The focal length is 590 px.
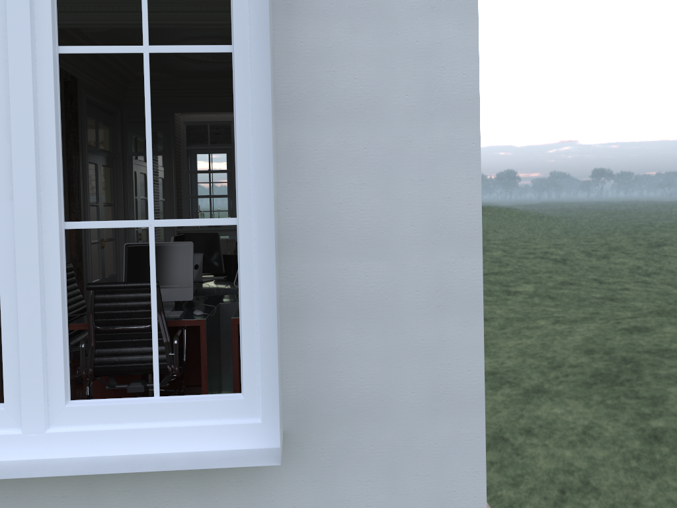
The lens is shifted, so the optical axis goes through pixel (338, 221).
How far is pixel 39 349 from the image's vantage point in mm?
1803

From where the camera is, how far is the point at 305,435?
2.00 m

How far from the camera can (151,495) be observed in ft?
6.46

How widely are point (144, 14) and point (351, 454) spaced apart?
63.0 inches

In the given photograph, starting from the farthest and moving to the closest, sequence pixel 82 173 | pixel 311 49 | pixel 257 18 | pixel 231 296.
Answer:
pixel 82 173
pixel 231 296
pixel 311 49
pixel 257 18

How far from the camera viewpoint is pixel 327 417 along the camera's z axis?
2.00 m

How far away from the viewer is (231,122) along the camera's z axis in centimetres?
773

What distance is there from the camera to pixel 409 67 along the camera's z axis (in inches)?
78.4

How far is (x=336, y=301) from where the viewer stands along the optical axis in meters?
1.99

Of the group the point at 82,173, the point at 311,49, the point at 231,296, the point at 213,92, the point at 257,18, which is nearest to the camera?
the point at 257,18

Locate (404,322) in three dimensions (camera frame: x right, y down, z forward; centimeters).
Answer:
(23, 35, 201)

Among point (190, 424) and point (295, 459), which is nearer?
point (190, 424)

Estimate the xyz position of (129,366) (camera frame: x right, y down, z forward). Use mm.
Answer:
(-1290, 892, 3608)

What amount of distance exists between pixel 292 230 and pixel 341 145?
333mm

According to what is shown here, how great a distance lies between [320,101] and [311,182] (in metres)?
0.28

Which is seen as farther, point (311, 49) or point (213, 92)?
point (213, 92)

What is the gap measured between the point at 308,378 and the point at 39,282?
2.98 ft

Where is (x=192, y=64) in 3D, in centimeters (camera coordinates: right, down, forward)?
(-156, -168, 628)

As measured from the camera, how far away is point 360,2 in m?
1.97

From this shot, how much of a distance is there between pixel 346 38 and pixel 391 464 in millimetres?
1465

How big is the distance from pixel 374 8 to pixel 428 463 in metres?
1.57

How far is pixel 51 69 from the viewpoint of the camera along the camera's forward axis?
5.91 ft

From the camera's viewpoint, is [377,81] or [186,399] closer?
[186,399]
